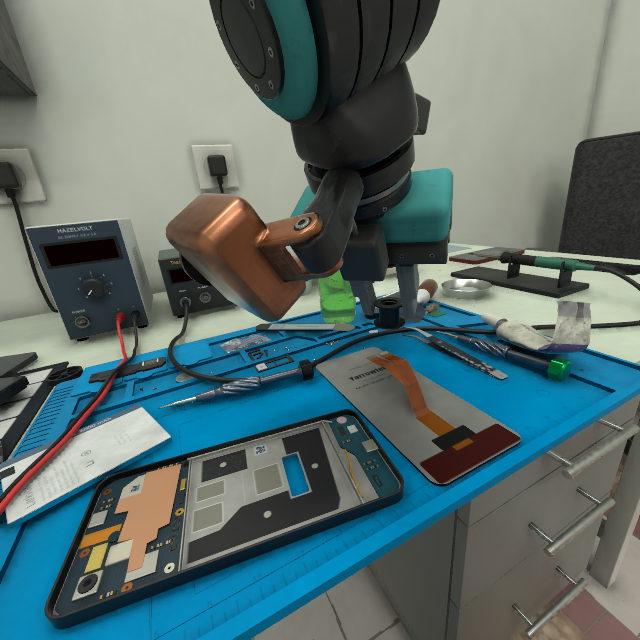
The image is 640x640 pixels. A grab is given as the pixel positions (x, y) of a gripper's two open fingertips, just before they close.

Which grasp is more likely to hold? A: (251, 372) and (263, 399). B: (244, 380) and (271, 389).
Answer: A

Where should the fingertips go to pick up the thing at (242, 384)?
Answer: [[257, 371], [270, 396]]

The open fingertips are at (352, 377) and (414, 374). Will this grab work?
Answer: Yes

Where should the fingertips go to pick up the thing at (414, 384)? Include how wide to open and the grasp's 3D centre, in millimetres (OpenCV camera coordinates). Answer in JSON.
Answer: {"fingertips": [[366, 370], [433, 403]], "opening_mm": 66, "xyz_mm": [60, 51, 246]}

